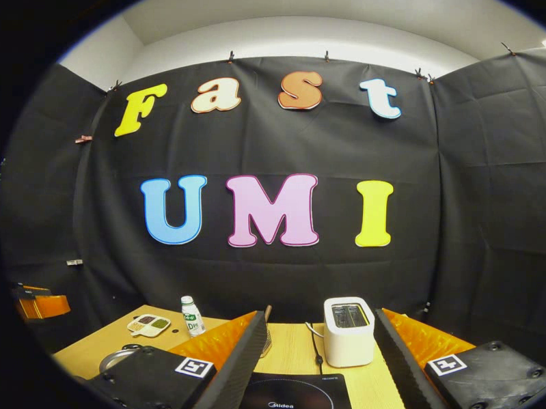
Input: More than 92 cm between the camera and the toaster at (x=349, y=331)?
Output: No.
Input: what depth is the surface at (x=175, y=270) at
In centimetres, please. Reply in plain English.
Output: 91.0 cm.
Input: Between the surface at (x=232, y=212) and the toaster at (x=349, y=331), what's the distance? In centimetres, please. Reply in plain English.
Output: roughly 68.8 cm
